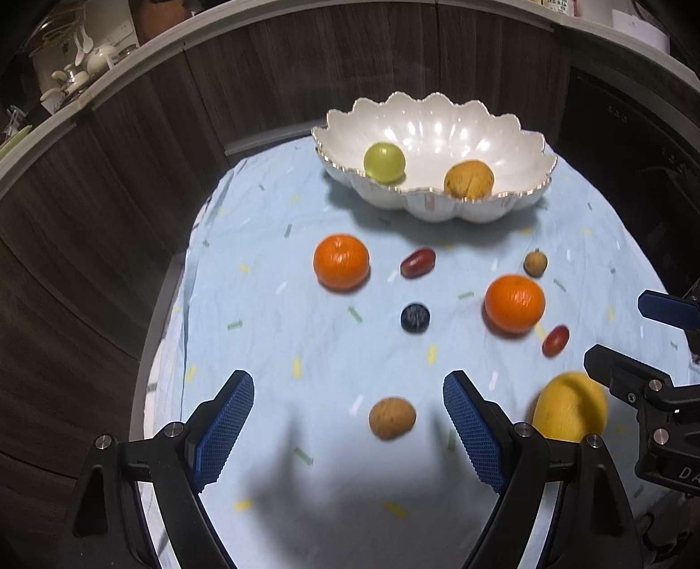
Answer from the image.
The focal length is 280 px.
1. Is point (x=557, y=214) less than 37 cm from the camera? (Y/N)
Y
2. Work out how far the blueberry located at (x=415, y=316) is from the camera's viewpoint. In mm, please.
192 mm
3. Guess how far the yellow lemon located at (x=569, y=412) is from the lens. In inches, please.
4.0 in
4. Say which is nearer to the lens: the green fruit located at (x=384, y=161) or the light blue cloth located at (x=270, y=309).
The light blue cloth
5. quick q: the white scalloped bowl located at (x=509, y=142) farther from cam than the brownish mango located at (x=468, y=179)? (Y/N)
Y
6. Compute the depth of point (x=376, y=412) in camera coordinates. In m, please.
0.148 m
